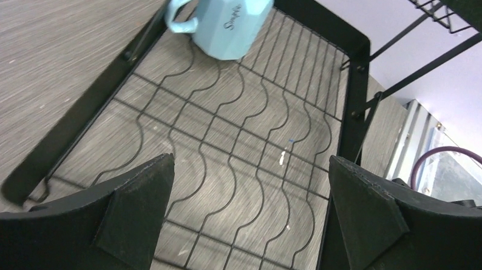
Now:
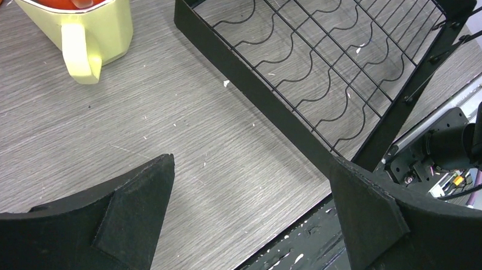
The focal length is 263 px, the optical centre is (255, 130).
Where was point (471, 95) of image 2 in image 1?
[405, 151]
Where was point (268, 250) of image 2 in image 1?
out of view
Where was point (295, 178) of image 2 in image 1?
out of view
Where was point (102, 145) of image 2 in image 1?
out of view
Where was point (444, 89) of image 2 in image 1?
[379, 159]
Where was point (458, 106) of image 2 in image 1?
[397, 172]
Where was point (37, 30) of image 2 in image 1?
out of view
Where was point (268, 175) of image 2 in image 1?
out of view
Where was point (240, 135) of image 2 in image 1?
out of view
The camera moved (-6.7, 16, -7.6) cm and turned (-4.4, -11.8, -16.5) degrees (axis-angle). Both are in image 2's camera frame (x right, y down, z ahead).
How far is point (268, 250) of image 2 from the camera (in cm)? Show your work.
Same point in image 1: out of view, so can't triangulate
Estimated depth ≈ 30.3 cm
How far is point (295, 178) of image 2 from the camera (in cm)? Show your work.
Same point in image 1: out of view, so can't triangulate
Estimated depth ≈ 33.4 cm
